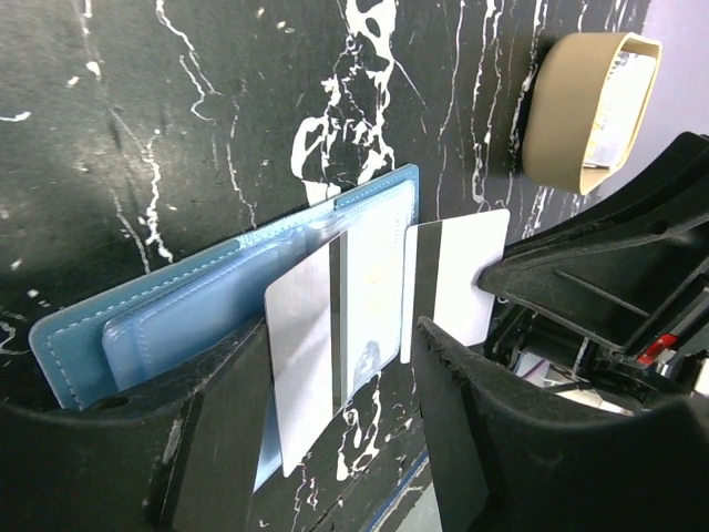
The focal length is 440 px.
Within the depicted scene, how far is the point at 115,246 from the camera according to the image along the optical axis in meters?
0.106

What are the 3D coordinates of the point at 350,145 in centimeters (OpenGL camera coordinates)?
(0.1, 4.6, -16.2)

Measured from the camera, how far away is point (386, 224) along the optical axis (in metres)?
0.186

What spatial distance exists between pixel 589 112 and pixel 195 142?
9.40 inches

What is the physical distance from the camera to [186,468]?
2.85 inches

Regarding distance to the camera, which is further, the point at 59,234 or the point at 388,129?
the point at 388,129

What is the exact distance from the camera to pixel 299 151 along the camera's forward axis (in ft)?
0.469

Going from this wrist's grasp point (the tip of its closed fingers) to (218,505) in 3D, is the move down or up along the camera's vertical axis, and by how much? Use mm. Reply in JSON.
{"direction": "down", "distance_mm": 31}

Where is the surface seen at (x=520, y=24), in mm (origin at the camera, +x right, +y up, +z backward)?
(96, 136, -239)

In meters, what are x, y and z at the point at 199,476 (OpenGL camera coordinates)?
(-0.027, -0.038, -0.080)

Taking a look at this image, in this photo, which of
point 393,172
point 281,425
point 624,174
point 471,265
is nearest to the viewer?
point 281,425

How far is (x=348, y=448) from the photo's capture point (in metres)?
0.242

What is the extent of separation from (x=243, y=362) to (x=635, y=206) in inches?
7.86

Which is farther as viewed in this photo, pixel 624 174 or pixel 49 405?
pixel 624 174

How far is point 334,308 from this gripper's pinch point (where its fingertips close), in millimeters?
22

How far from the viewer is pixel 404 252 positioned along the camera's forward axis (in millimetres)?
205

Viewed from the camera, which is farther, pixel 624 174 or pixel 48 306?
pixel 624 174

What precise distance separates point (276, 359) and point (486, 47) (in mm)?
185

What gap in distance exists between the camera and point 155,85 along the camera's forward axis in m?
0.101

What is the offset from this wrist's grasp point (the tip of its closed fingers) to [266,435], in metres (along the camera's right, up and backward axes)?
(-0.028, -0.044, -0.014)

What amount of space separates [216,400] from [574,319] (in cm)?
19.5

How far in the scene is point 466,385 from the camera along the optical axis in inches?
3.45

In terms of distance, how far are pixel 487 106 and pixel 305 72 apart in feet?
0.470

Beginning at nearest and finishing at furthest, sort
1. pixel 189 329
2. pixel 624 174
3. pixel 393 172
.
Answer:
pixel 189 329, pixel 393 172, pixel 624 174

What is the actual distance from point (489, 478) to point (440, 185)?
0.176m

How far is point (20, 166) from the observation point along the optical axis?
0.282 feet

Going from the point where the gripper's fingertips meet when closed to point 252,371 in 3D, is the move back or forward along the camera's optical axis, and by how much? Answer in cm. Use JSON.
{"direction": "back", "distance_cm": 3.0}
